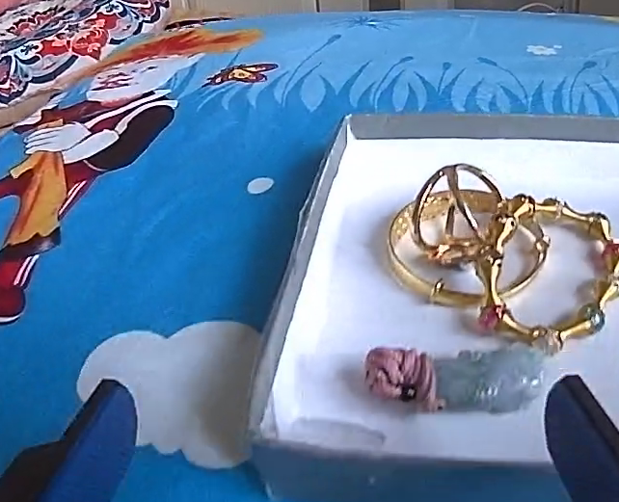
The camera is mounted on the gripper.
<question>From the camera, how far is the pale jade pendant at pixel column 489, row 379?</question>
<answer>162 mm</answer>
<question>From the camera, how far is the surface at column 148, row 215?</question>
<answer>275 mm</answer>
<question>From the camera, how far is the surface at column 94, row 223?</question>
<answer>276 mm</answer>
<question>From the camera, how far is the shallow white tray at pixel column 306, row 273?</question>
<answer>194 mm</answer>
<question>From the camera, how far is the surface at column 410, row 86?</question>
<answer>351 mm</answer>
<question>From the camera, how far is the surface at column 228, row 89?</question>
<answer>374 mm</answer>
